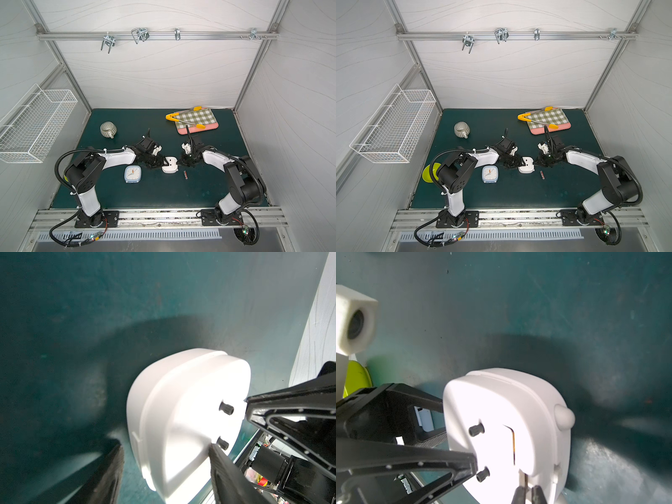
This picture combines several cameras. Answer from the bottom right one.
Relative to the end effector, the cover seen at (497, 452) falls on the left.
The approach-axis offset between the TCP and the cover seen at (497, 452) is 0.025 metres.
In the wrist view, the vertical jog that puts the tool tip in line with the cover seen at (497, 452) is 0.007 metres up.
